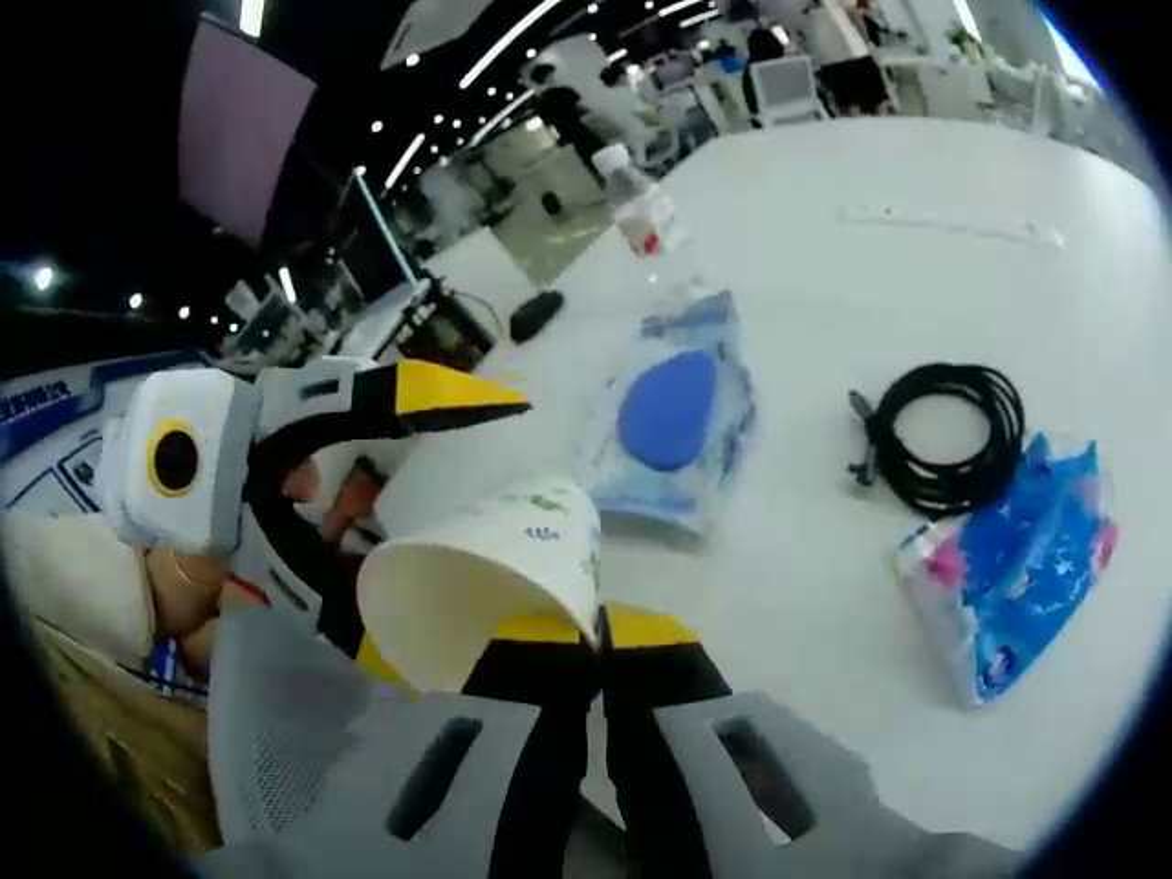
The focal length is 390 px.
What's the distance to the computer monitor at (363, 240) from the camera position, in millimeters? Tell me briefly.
The computer monitor at (363, 240) sits about 545mm away.

